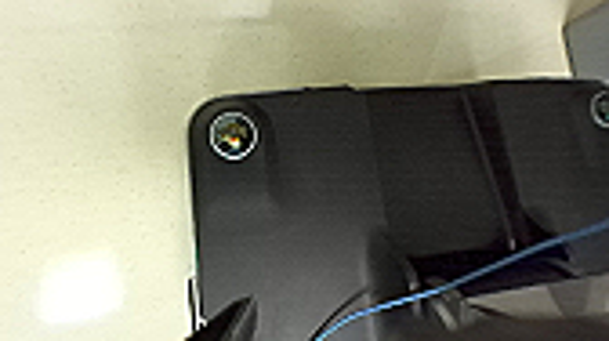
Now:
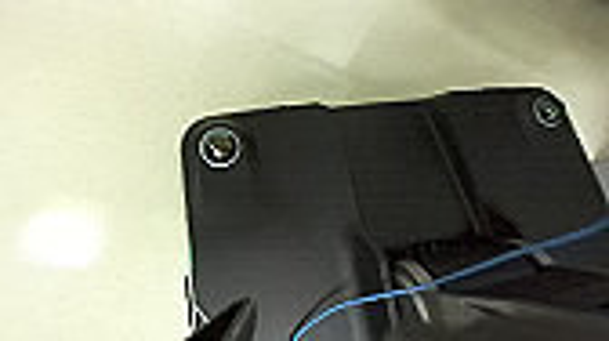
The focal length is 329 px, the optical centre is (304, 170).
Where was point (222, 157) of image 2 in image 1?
[235, 149]
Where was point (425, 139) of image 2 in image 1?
[463, 132]
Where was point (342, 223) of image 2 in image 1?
[367, 227]
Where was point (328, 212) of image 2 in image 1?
[352, 214]
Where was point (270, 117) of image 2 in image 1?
[291, 101]
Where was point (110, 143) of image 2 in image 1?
[112, 110]
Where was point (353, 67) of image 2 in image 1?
[380, 37]
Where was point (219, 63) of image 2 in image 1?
[232, 25]
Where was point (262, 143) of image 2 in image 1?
[282, 130]
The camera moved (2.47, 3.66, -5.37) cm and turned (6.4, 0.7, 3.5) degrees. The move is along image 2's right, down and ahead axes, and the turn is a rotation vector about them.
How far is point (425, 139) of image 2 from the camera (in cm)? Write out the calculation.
Match in image 1: (463, 132)
Lens distortion: small
Without the rotation = (463, 132) rotated by (-6.4, -0.7, -3.5) degrees = (455, 160)
Disparity in x = 455 - 425 = 30 px
Pixels from centre = 455 - 304 = 151 px
Depth = (focal length * move right - pixels from centre * move ahead) / disparity = (329 * 2.47 - 151 * (-5.37)) / 30 = (812.63 - (-810.87)) / 30 = 1623.5 / 30 = 54.1 cm
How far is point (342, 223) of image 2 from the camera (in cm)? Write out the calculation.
Match in image 1: (367, 227)
Lens distortion: small
Without the rotation = (367, 227) rotated by (-6.4, -0.7, -3.5) degrees = (369, 262)
Disparity in y = 262 - 223 = 39 px
Pixels from centre = 262 - 170 = 92 px
Depth = (focal length * move down - pixels from centre * move ahead) / disparity = (329 * 3.66 - 92 * (-5.37)) / 39 = (1204.14 - (-494.04)) / 39 = 1698.18 / 39 = 43.5 cm
